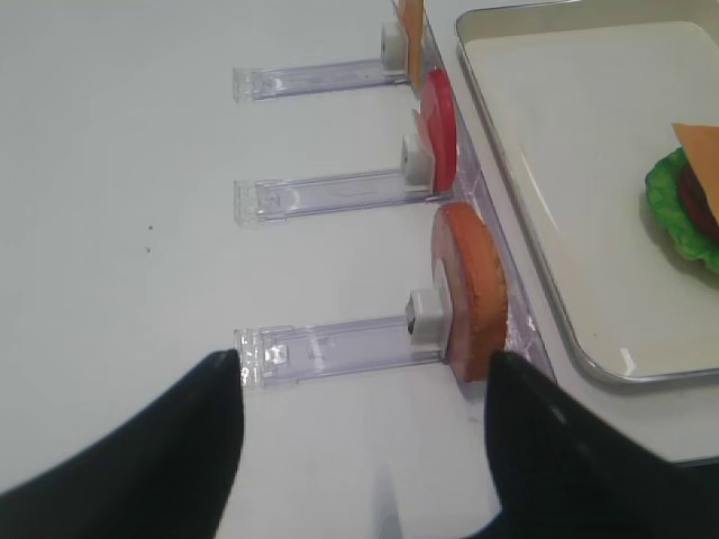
What lateral and vertical jog brings the TCP onto the line toward the tray located at [582, 84] (centimeters)? Round it. 19 to the right and 2 up
Advance the TCP 80 cm along its approach direction: would it remain short of the tray located at [582, 84]? Answer yes or no. no
